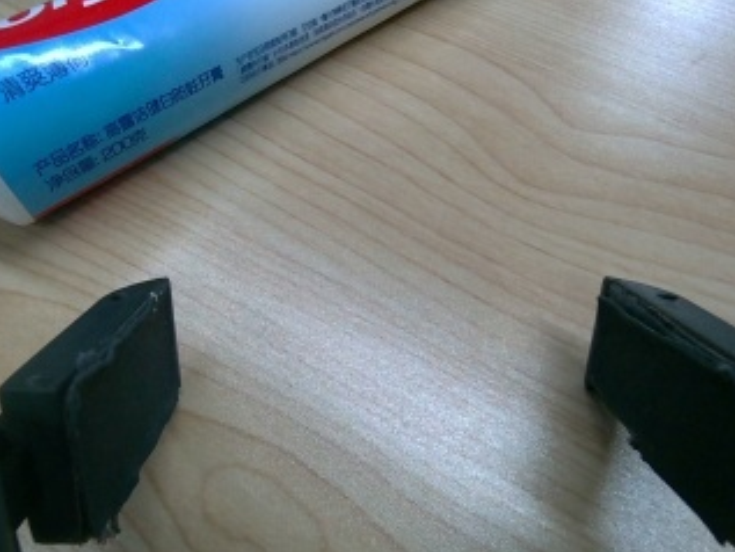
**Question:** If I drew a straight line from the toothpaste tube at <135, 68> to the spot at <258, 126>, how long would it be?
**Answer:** 3.6 cm

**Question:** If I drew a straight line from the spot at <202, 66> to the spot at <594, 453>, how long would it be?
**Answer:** 11.7 cm

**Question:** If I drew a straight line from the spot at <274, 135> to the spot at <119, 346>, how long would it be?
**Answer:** 8.2 cm

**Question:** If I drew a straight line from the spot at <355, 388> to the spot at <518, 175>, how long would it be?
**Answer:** 6.9 cm

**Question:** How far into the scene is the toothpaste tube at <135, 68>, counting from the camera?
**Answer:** Somewhere near 10.4 cm.

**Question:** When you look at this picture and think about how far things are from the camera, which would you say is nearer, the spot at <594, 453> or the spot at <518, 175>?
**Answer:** The spot at <594, 453> is nearer.

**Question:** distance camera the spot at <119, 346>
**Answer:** Looks like 6.7 cm.

